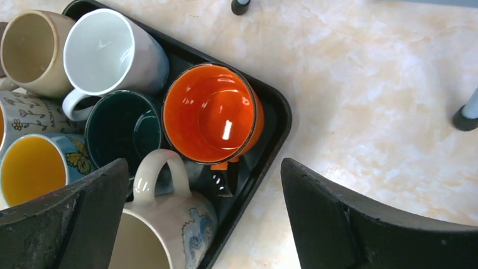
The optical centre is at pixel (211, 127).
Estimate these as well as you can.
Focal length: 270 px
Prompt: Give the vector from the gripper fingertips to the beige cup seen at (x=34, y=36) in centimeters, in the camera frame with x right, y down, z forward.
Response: (-20.4, -12.8, 16.7)

